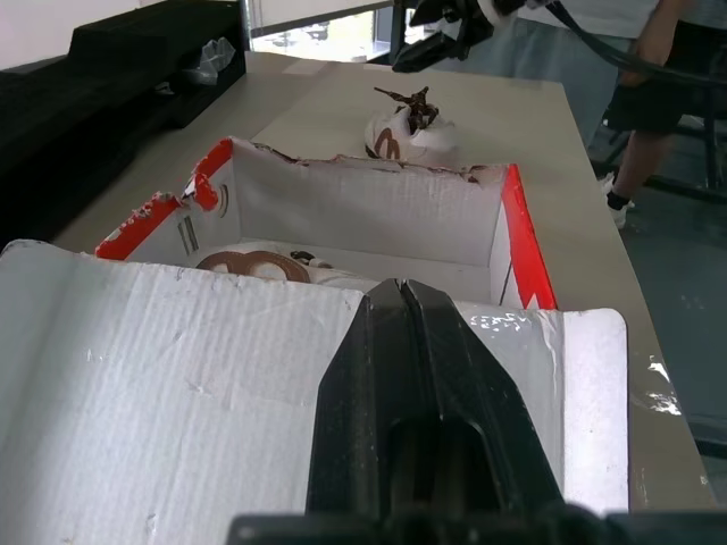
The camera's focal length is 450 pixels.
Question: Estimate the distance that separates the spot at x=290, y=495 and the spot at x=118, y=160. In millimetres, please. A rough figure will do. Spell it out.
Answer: Three hundred seventy-five millimetres

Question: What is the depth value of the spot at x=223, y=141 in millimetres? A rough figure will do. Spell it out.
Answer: Two hundred seventy-nine millimetres

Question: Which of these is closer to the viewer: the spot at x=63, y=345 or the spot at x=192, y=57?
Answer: The spot at x=63, y=345

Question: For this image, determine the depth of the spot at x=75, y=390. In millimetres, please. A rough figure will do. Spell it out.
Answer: One hundred twenty-five millimetres

